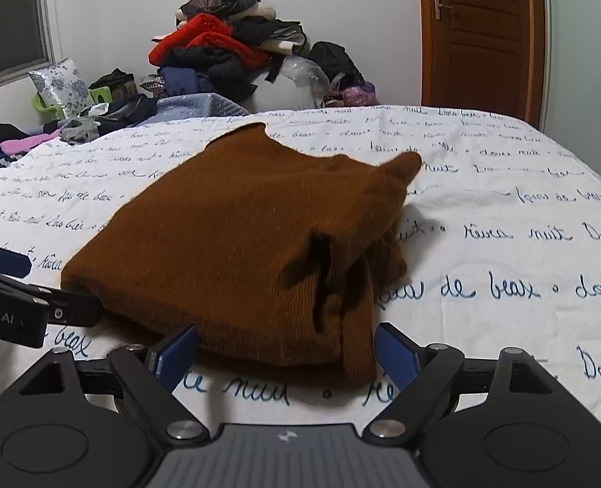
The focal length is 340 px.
the spot at pixel (x=104, y=377) compared to the spot at pixel (x=41, y=195), nearer: The spot at pixel (x=104, y=377).
the spot at pixel (x=204, y=210) z distance from camera: 22.0 centimetres.
the spot at pixel (x=538, y=288) camera range: 19.0 centimetres.
farther from viewpoint the spot at pixel (x=396, y=338) vs the spot at pixel (x=18, y=78): The spot at pixel (x=18, y=78).
range to the spot at pixel (x=161, y=277): 16.6 centimetres.
